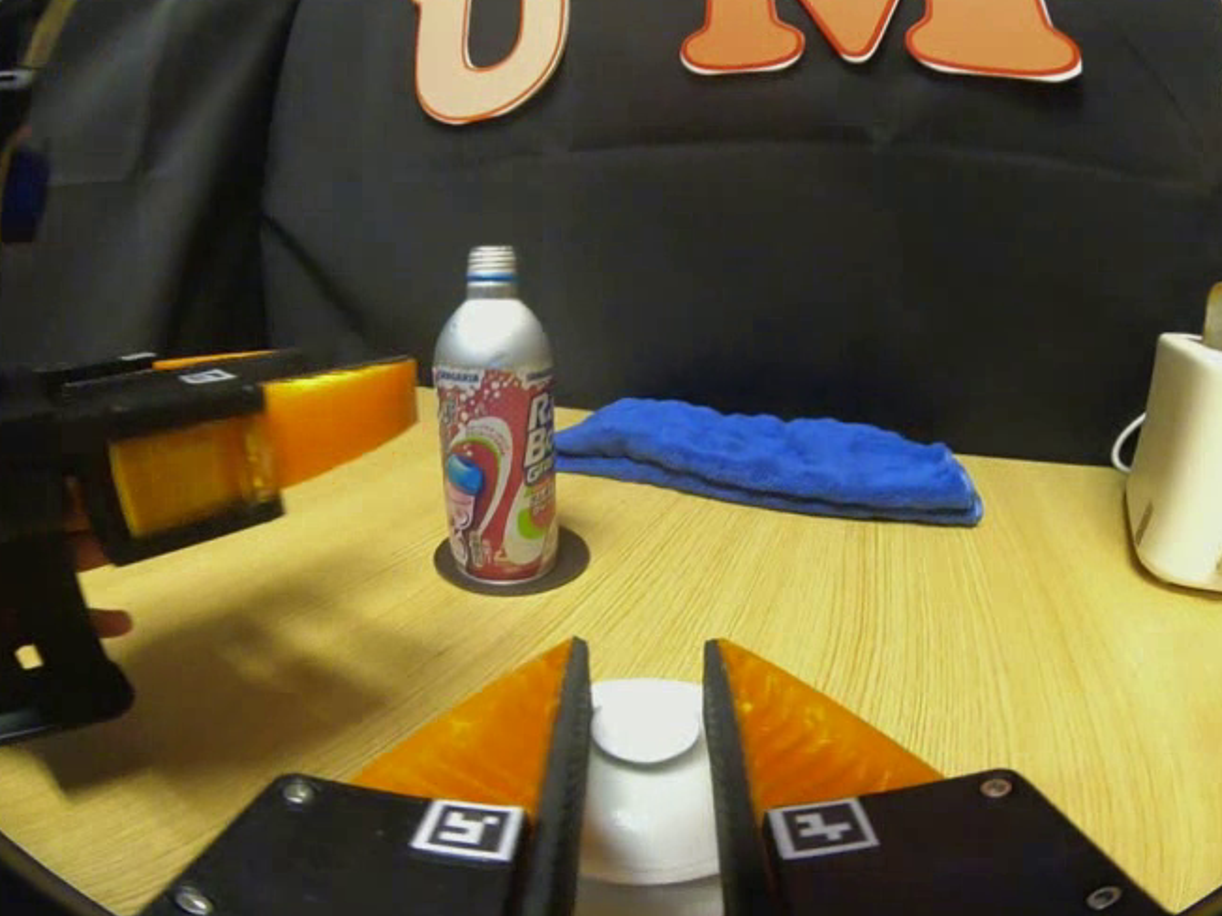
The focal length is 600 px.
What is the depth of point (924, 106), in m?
0.404
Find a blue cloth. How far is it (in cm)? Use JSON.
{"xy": [836, 468], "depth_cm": 42.1}
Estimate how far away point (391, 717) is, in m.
0.194
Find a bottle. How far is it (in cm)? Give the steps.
Pixel: (494, 342)
Opposite edges: (439, 417), (552, 413)
Size in the image = sqrt((552 - 439)^2 + (417 - 413)^2) = 113 px
Physical size: about 5.7 cm
Distance from the camera = focal length * physical size / size in the image = 600 * 5.7 / 113 = 30.3 cm
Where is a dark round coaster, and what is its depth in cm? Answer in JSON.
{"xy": [569, 562], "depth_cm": 33.6}
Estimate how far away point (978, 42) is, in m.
0.352
